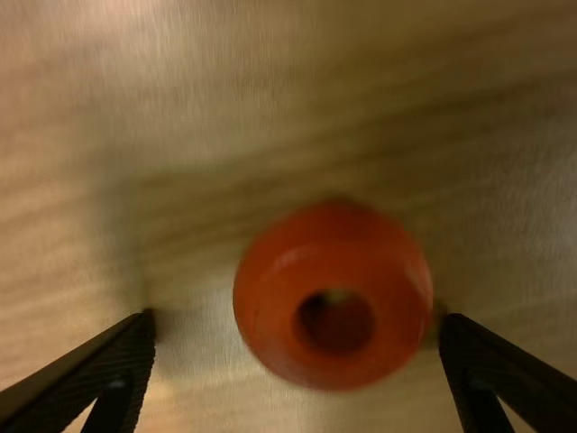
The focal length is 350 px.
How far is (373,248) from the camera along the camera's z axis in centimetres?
7.0

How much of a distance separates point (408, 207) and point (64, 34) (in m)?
0.080

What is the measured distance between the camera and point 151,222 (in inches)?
3.25

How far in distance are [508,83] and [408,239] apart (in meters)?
0.038

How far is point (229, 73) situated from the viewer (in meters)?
0.071

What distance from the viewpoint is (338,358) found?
0.076 metres

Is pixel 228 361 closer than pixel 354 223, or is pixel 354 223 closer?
pixel 354 223

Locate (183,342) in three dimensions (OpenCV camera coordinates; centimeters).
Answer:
(-2.9, 3.5, 9.5)

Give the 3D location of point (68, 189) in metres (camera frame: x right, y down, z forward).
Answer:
(-0.051, -0.006, 0.080)

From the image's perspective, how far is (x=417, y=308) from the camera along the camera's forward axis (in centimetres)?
7.4

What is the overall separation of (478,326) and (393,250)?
0.027m

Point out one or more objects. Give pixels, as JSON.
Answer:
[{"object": "orange ring", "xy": [383, 271]}]

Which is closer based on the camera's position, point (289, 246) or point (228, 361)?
point (289, 246)

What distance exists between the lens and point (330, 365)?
0.076 m

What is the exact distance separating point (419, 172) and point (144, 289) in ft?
0.238

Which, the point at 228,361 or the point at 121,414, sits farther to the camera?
the point at 228,361

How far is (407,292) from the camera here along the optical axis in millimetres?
72

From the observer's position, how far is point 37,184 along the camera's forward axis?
7.9cm
